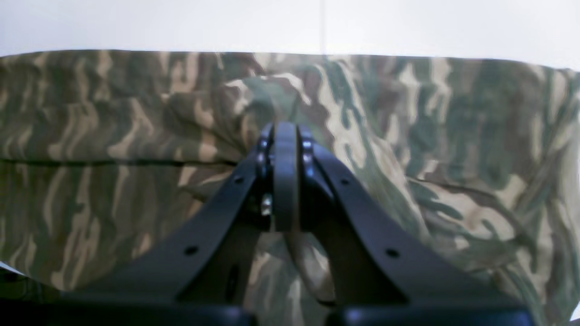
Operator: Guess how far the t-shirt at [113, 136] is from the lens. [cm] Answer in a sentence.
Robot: Measured from the camera, the t-shirt at [113, 136] is 22.3 cm away.
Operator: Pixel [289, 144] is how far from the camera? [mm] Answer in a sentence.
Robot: Pixel [289, 144] appears at a camera distance of 97 mm.
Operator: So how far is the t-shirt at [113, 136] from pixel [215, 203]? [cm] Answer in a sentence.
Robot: A string stretched from the t-shirt at [113, 136] to pixel [215, 203] would measure 20.7 cm.
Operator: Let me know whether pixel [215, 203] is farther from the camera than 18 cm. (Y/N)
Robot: N.
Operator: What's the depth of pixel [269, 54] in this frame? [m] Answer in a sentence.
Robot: Pixel [269, 54] sits 0.218 m from the camera.
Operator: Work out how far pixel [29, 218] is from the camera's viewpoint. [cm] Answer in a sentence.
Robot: The range from the camera to pixel [29, 218] is 23.5 cm.
